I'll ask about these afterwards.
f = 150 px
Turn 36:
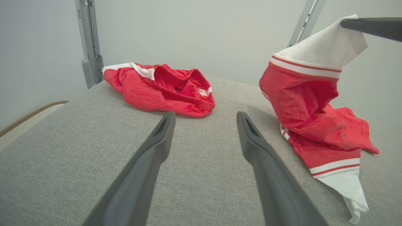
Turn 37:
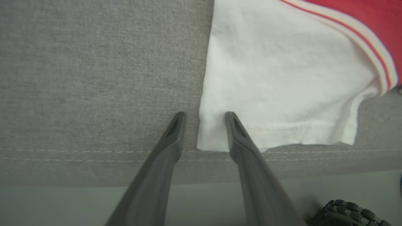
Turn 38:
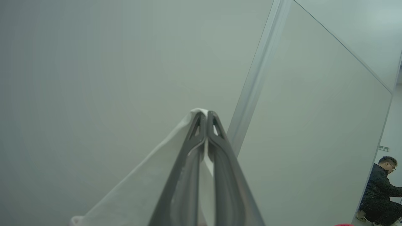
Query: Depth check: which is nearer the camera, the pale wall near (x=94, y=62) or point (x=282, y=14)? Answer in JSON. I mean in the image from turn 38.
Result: {"result": "pale wall near (x=94, y=62)"}
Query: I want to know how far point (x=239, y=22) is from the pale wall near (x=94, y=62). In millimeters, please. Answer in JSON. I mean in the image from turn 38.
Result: {"result_mm": 367}
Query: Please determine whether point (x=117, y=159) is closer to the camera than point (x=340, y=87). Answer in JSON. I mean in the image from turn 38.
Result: {"result": true}
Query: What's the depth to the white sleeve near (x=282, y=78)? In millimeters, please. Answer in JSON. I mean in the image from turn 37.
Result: {"result_mm": 105}
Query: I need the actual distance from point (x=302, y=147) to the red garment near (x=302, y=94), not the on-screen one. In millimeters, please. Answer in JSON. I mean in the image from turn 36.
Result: {"result_mm": 96}
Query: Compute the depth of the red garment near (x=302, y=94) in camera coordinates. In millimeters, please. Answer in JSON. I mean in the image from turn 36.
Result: {"result_mm": 267}
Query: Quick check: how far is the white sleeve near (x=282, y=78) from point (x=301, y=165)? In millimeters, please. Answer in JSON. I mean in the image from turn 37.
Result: {"result_mm": 77}
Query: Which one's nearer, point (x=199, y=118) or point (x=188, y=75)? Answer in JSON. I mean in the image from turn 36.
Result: {"result": "point (x=199, y=118)"}
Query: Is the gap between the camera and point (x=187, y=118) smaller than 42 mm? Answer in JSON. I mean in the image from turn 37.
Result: {"result": false}
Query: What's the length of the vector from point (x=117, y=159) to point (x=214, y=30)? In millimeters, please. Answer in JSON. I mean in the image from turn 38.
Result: {"result_mm": 395}
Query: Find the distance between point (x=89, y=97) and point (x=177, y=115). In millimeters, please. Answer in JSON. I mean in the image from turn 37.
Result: {"result_mm": 52}
